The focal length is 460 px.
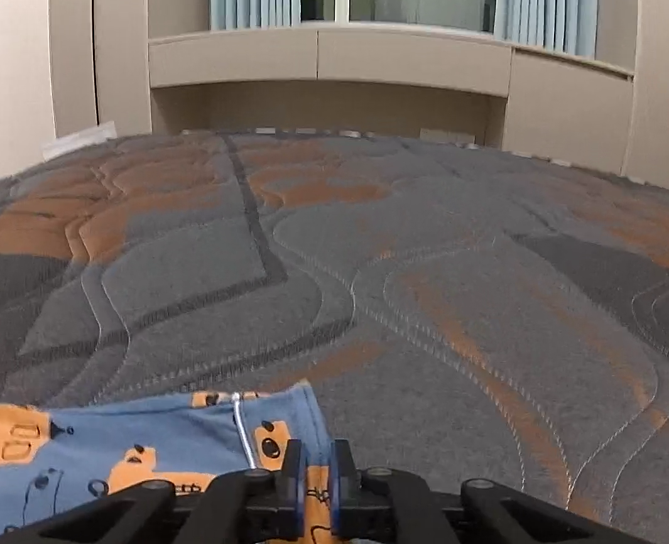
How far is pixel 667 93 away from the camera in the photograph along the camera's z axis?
1302 millimetres

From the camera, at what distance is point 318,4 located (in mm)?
2035

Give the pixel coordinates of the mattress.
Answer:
[436,282]

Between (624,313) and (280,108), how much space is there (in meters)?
1.879

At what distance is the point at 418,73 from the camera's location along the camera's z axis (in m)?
1.497

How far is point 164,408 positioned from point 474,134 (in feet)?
6.488

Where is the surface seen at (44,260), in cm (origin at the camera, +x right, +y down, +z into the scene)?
(-29.0, -2.1, 40.6)

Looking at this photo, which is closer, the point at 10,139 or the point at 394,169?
the point at 394,169

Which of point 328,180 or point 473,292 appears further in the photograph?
point 328,180

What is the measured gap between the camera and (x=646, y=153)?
141.1 cm

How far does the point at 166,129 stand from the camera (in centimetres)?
182.2

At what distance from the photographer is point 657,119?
1352mm

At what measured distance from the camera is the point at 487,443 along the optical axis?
0.211 metres

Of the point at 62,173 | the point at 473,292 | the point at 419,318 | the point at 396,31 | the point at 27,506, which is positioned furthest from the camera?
the point at 396,31

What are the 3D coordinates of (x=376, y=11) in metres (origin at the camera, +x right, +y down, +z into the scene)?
(0.218, -1.315, 2.078)

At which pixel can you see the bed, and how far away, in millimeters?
(374, 257), 422 millimeters

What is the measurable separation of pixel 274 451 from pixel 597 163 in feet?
5.577

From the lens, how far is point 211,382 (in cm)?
24.7

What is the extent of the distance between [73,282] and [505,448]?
1.163ft
